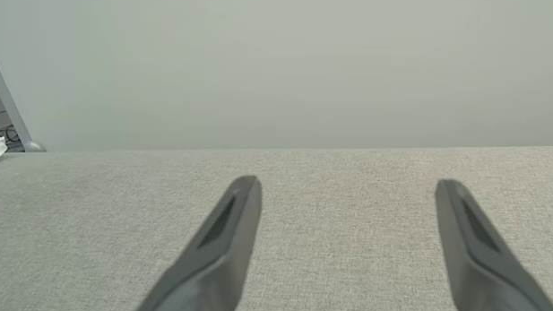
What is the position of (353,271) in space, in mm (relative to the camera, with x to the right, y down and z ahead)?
(53, 80, 297)

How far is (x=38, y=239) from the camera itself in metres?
0.385

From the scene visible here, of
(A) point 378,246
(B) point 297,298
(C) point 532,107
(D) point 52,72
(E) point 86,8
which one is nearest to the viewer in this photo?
(B) point 297,298

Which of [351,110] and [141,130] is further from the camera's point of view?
[141,130]

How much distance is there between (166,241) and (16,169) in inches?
10.59

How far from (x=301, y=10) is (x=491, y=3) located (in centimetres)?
25.4

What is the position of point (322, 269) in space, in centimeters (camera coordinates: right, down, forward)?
(3.2, 7.9, 30.3)

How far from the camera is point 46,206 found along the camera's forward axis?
432 millimetres

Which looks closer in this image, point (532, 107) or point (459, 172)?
point (459, 172)

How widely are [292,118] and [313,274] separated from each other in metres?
0.427

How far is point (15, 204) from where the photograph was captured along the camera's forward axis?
1.455 ft

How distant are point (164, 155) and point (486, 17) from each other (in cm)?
44.1

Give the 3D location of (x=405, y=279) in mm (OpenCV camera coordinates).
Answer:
(86, 83, 284)

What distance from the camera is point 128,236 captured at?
371 millimetres

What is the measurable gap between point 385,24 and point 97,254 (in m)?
0.449

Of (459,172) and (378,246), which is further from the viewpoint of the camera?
(459,172)

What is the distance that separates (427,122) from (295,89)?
0.209 metres

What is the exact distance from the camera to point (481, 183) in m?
0.371

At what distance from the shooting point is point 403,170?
41.2 cm

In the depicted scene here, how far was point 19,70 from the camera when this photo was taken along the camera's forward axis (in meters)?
0.809

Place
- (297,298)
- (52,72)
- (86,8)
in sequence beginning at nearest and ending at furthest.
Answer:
(297,298) → (86,8) → (52,72)

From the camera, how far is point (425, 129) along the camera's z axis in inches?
25.55

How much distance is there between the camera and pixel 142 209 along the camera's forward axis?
0.404m
